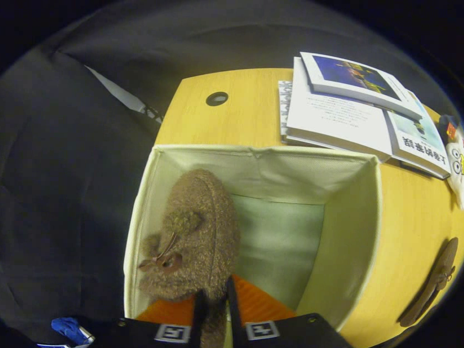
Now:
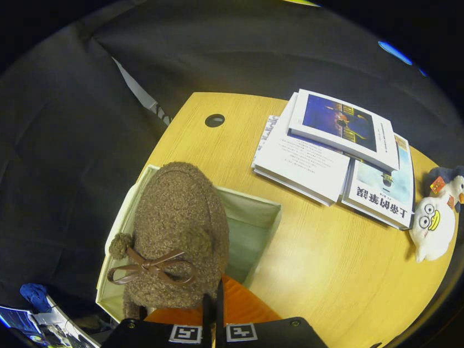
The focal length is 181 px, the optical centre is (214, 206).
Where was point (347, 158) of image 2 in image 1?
[379, 109]
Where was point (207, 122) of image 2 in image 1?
[209, 103]
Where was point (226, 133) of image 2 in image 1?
[234, 109]
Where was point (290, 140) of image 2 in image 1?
[317, 98]
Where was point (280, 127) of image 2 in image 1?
[299, 87]
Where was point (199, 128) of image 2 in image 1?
[202, 111]
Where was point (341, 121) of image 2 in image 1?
[356, 75]
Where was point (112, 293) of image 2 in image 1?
hidden
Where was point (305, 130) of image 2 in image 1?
[330, 84]
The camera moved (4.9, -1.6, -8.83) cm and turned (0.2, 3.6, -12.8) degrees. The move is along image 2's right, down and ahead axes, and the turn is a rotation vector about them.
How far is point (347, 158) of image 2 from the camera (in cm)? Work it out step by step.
Match in image 1: (379, 109)
Lens distortion: too large to triangulate
Depth ≈ 26.8 cm
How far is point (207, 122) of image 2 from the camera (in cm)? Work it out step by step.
Match in image 1: (209, 103)
Lens distortion: too large to triangulate
Depth ≈ 47.9 cm
